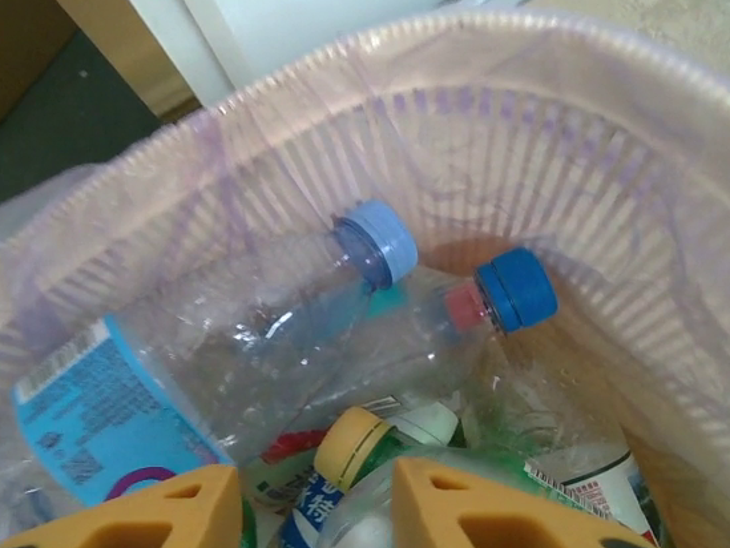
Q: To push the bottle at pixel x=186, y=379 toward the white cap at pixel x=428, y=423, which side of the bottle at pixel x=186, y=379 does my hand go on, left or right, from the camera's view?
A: Left.
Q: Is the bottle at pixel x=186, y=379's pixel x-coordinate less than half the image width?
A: Yes.
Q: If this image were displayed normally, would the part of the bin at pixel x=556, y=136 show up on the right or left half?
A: Right.
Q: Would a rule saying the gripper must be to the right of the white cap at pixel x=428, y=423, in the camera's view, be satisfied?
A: No.
